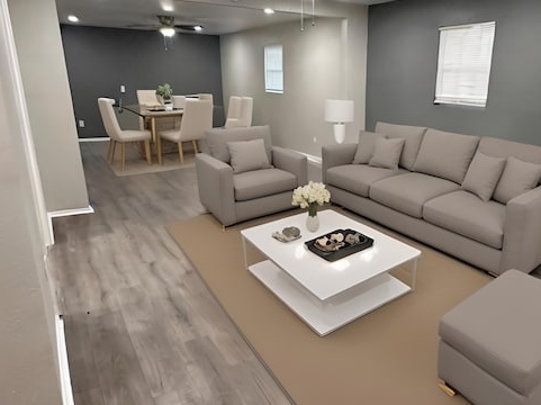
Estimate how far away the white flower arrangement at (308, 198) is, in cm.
285.2
